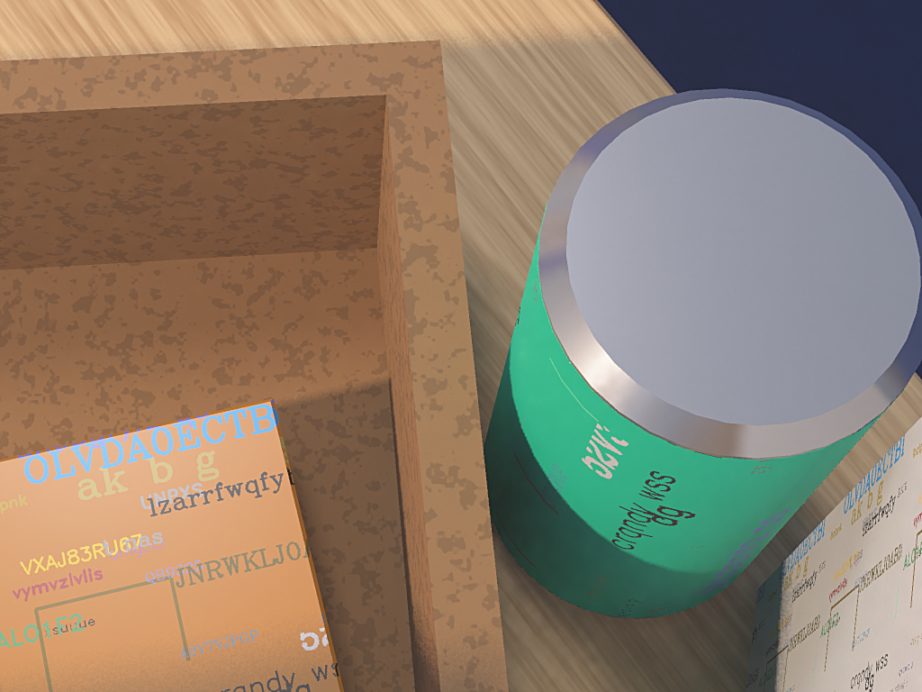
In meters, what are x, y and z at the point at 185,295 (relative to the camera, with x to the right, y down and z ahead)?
(-0.063, -0.012, 0.404)

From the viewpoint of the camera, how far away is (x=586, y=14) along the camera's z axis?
442mm

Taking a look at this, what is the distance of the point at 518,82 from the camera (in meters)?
0.434

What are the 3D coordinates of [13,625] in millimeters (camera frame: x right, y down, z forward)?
(-87, 54, 343)

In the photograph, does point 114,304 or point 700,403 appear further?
point 114,304

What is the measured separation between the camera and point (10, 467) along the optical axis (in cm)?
35.5

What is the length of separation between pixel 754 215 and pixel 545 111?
151mm

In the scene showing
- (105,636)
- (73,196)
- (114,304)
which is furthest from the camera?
(114,304)

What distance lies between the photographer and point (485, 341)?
40.8cm

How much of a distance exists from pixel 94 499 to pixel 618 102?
165mm

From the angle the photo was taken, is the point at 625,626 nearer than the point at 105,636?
No

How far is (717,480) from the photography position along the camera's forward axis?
288mm

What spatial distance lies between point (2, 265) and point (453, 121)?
4.41 inches

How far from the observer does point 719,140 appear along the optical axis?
29.3 cm

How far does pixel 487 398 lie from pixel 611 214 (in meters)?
0.123

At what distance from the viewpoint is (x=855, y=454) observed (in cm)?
40.4

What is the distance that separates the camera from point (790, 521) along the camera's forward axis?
15.65 inches
